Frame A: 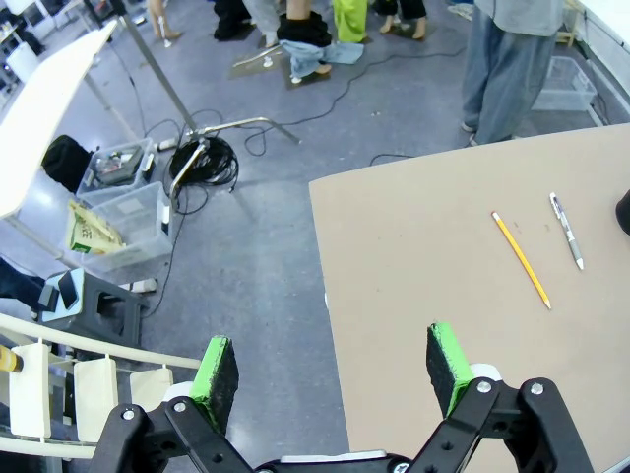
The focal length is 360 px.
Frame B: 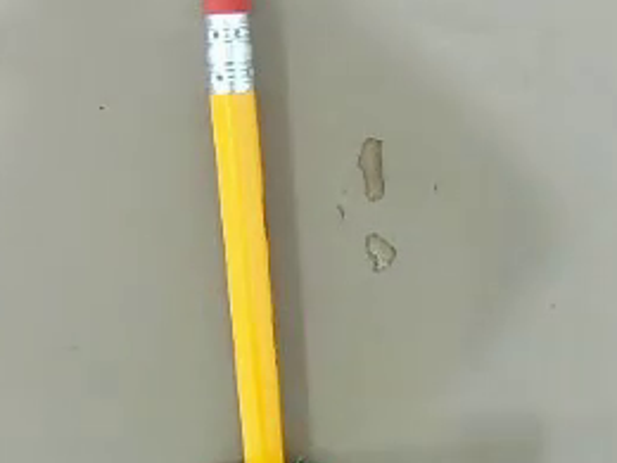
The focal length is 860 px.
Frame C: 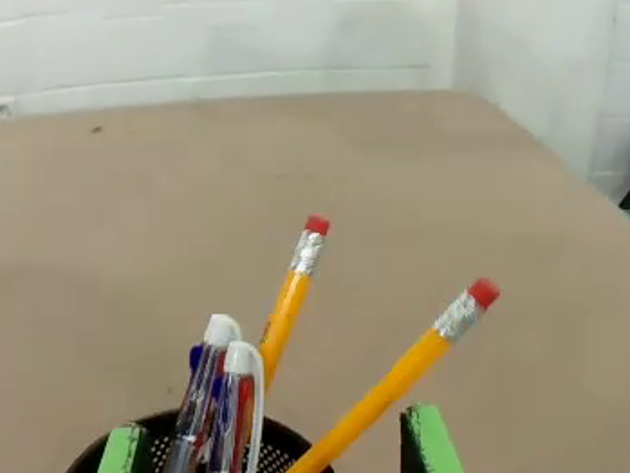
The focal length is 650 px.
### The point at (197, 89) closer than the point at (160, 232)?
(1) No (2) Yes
(1) No

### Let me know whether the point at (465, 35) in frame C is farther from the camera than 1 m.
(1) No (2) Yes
(2) Yes

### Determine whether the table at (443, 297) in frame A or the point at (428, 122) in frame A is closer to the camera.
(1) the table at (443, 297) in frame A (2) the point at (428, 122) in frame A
(1) the table at (443, 297) in frame A

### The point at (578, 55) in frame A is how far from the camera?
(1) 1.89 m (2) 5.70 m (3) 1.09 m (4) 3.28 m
(1) 1.89 m

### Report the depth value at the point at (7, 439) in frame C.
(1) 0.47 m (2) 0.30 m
(2) 0.30 m

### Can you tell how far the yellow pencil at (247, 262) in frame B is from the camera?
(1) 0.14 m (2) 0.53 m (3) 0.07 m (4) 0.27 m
(1) 0.14 m

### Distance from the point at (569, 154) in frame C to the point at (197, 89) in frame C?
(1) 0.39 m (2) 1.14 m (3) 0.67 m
(2) 1.14 m

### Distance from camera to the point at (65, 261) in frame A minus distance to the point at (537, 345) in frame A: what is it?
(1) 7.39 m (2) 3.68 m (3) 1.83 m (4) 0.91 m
(4) 0.91 m

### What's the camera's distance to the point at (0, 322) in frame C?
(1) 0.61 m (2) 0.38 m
(2) 0.38 m

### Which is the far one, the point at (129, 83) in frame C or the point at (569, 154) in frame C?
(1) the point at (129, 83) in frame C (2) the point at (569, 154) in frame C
(2) the point at (569, 154) in frame C

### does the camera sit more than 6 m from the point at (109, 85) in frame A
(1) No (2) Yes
(1) No

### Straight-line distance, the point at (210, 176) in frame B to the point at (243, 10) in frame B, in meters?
0.03 m

